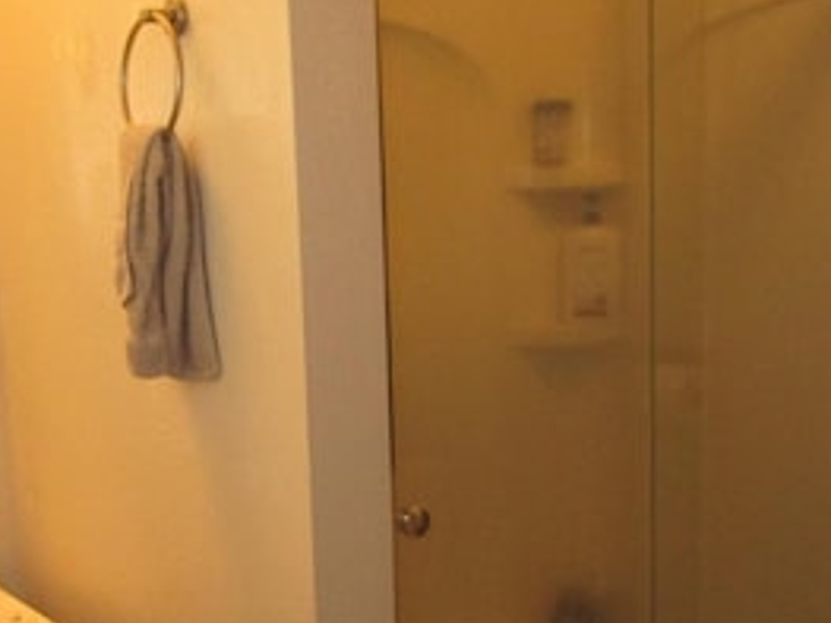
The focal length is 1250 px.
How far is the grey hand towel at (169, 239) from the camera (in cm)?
157.5
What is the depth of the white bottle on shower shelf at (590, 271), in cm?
209.8
